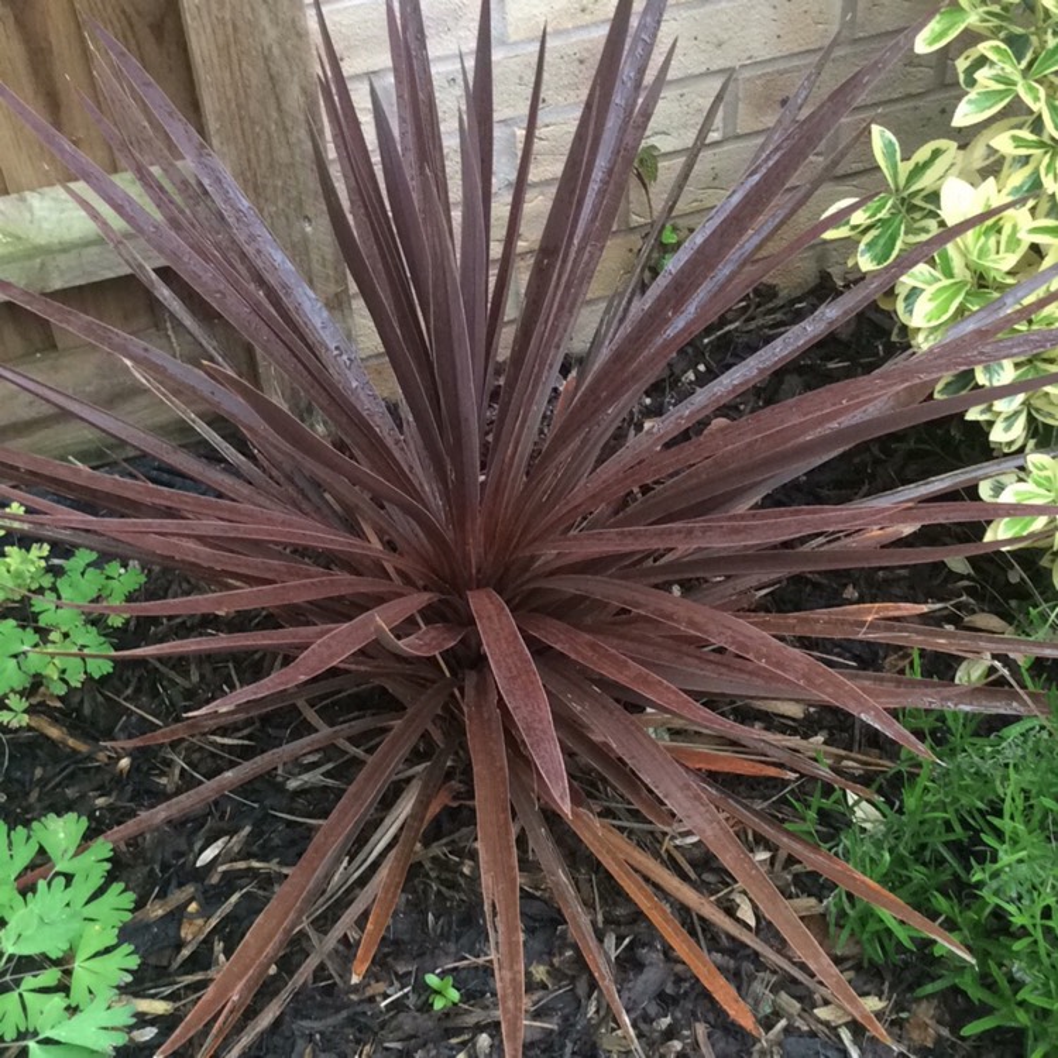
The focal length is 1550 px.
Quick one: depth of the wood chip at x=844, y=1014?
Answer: 1.19 m.
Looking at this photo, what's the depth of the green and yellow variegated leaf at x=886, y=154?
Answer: 1.44 m.
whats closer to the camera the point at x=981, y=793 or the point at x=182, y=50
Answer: The point at x=981, y=793.
